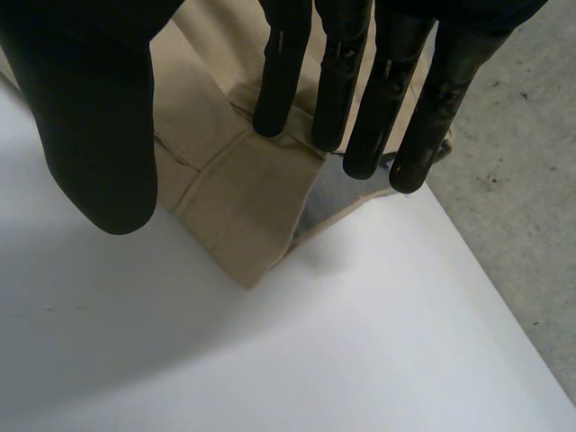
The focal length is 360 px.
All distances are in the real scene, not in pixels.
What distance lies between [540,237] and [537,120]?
0.506ft

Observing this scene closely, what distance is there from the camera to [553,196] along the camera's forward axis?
45.1cm

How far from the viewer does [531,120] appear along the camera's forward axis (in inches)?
18.40

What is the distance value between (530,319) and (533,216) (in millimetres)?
137

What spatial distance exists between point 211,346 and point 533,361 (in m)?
0.460

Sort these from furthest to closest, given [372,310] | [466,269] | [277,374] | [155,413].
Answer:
[466,269] > [372,310] > [277,374] > [155,413]

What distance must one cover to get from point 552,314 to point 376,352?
407mm

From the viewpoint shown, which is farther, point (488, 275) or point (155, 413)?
point (488, 275)

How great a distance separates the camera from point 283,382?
12.8 centimetres

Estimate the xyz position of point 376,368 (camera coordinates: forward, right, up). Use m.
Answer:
(0.173, 0.045, -0.076)

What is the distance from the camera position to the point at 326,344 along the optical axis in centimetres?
15.6

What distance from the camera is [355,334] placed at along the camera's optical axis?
17.6cm

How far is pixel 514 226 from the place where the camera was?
0.478 meters

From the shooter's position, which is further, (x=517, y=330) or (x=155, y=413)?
(x=517, y=330)

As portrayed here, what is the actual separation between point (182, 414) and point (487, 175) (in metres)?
0.521

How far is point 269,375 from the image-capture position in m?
0.125

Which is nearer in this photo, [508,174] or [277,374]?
[277,374]

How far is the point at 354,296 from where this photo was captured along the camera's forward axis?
195 millimetres

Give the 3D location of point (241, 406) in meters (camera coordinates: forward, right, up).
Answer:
(0.112, -0.014, -0.061)

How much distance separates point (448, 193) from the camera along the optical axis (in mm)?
529

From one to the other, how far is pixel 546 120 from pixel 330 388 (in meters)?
0.489

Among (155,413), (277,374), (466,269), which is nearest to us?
(155,413)

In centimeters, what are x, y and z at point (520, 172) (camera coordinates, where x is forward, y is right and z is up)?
(47.4, 31.8, 5.5)
